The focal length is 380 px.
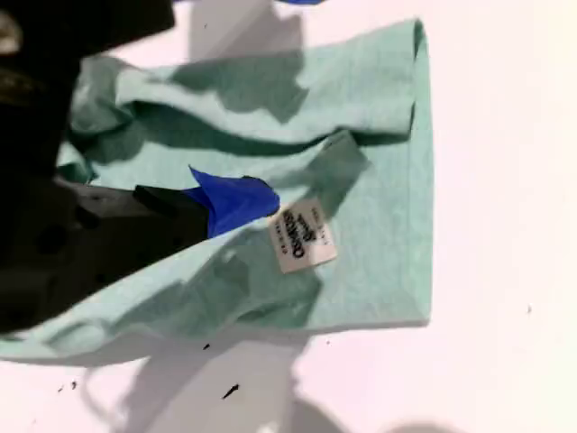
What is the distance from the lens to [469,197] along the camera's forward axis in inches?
5.21

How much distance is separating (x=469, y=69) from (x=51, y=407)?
8.83 inches

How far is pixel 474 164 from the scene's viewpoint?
134mm

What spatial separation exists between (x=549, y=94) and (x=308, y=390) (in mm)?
136

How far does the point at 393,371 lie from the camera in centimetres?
12.7

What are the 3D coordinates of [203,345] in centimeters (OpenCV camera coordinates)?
(-4.1, 5.9, 15.3)

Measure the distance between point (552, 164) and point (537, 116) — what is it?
0.019 m

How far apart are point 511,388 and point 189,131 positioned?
0.161 m

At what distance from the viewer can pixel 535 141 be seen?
0.426 ft

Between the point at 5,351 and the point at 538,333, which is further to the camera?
the point at 5,351

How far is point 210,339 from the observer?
152mm

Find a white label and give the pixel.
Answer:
(303, 237)

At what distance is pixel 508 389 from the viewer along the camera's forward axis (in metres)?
0.116

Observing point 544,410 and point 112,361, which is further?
point 112,361

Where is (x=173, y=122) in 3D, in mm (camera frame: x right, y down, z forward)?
(-63, -44, 181)

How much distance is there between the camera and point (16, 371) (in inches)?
7.09

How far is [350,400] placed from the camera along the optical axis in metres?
0.129
